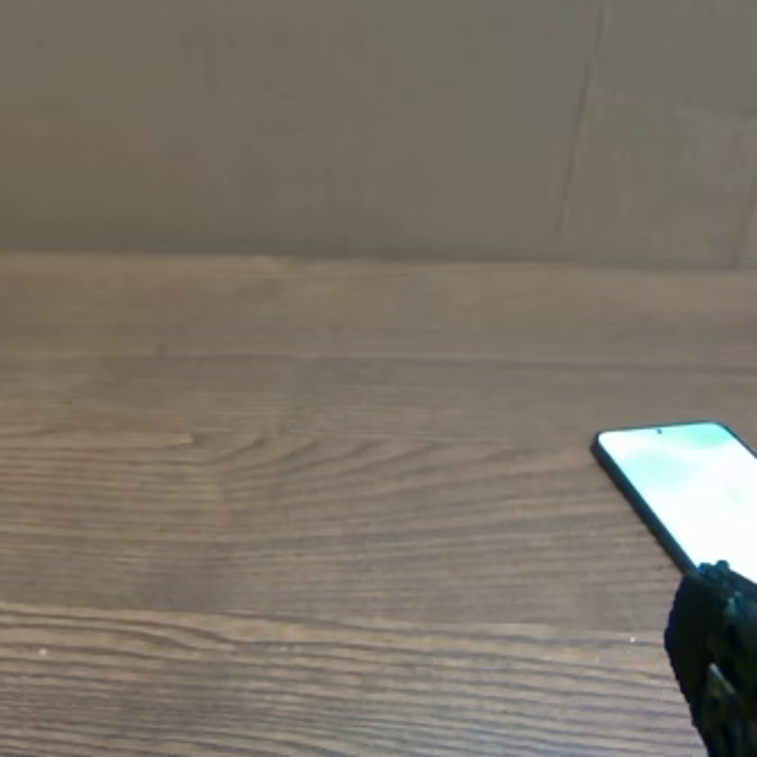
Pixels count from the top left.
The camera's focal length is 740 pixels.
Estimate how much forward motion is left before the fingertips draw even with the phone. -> Around 20.7 cm
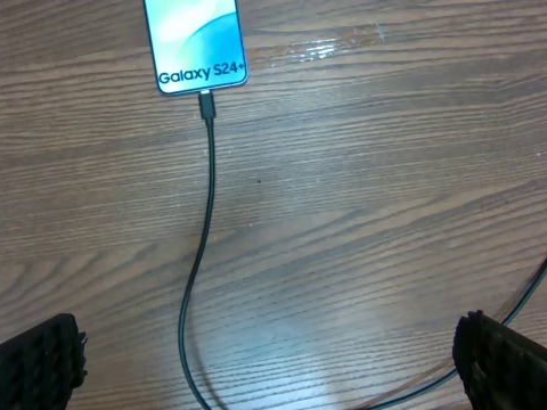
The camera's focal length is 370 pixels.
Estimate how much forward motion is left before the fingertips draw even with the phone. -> Around 26.0 cm
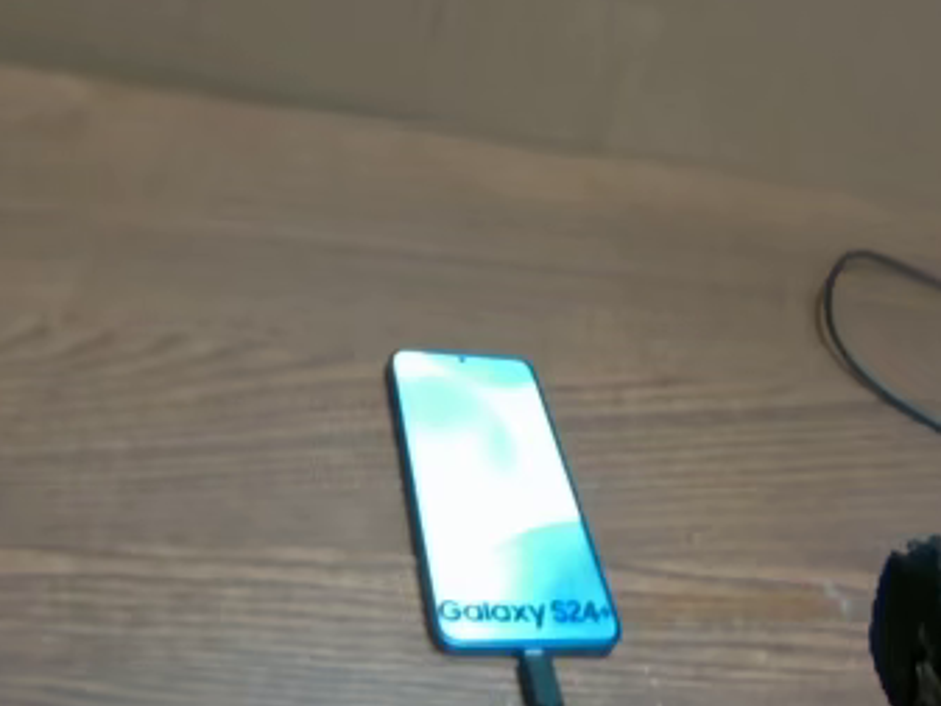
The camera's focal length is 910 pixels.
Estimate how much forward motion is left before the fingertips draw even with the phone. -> Around 20.7 cm
